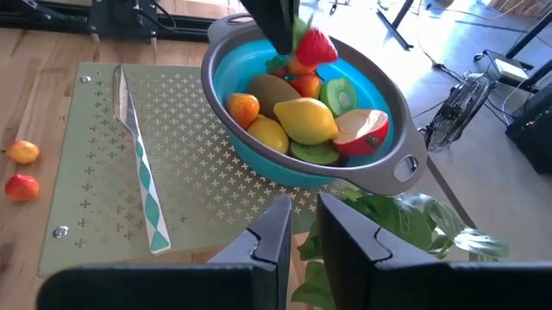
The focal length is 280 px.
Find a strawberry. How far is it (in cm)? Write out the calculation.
Pixel: (316, 52)
Opposite edges: (296, 50), (332, 43)
Apparent span = √((332 - 296)² + (50 - 43)²) = 37 px
Real span ≈ 3.2 cm
Depth = focal length × real span / apparent span = 280 × 3.2 / 37 = 24.2 cm
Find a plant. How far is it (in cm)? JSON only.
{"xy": [409, 213], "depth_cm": 21.2}
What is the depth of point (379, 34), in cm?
296.4
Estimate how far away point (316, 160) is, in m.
0.259
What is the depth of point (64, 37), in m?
0.533
